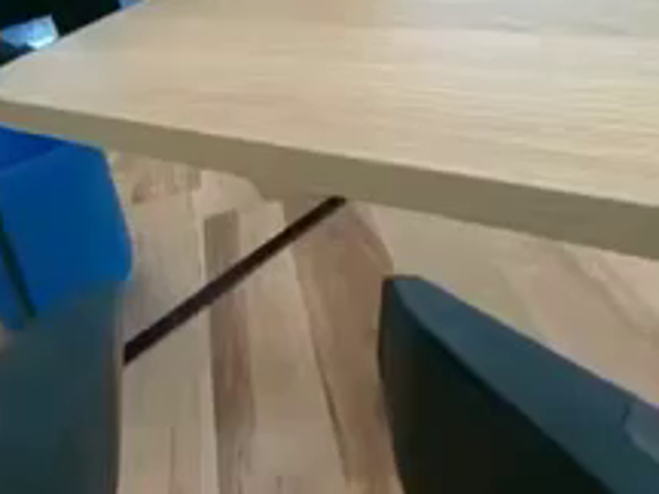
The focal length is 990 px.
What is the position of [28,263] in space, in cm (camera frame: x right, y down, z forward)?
(-14.1, 0.8, 45.1)

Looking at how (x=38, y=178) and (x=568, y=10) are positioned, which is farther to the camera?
(x=38, y=178)

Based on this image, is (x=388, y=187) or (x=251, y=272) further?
(x=251, y=272)

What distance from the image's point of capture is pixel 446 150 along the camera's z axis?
0.224 meters

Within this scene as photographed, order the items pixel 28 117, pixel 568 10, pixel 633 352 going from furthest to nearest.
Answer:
pixel 633 352 > pixel 28 117 > pixel 568 10

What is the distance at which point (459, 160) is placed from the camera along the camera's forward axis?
0.218 m

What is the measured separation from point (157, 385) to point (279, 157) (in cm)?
20.8

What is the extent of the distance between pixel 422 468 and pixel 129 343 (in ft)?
1.227

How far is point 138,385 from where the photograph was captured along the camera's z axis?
429 mm

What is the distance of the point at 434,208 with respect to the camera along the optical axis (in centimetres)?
22.1

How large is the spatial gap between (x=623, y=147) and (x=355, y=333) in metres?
0.239

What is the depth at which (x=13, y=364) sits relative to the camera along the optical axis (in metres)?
0.079

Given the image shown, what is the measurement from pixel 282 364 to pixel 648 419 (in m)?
0.351

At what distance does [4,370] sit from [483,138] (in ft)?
0.533

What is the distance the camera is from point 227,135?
25.6 cm

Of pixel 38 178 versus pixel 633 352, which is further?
pixel 38 178

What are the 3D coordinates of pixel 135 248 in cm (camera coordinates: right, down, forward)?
(-10.8, 0.1, 54.2)

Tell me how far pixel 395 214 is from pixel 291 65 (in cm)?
23.1

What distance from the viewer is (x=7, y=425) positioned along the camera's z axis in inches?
2.70

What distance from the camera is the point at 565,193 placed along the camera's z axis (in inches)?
7.83

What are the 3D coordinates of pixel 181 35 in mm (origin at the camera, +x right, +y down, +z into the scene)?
(-53, -76, 346)

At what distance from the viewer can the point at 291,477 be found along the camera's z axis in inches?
14.39

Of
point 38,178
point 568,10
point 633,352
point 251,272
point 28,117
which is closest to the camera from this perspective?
point 568,10
